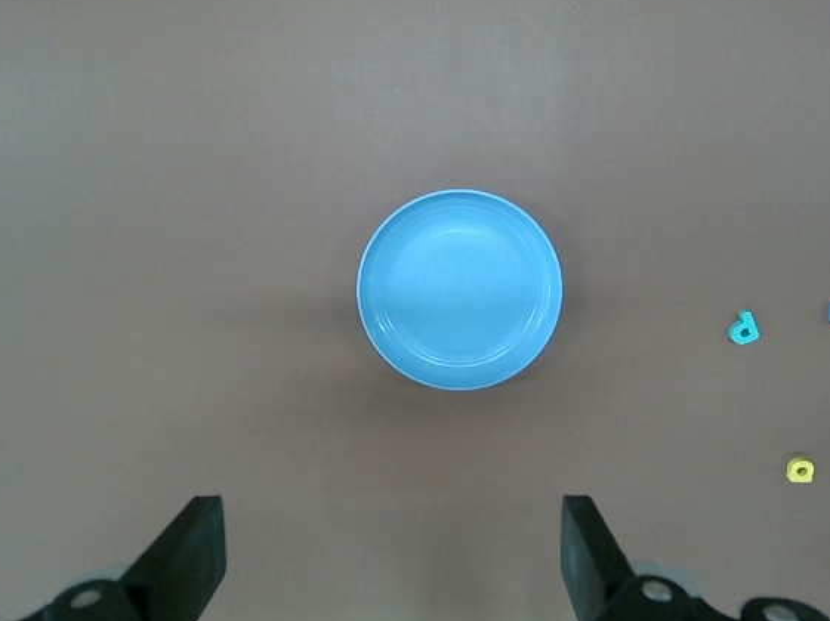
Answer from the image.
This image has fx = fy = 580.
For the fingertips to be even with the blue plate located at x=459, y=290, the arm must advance 40.5 centimeters.
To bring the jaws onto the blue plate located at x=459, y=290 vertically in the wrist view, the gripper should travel 2.8 centimeters up.
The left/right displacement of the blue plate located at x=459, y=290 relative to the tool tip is 3.8 centimeters right.
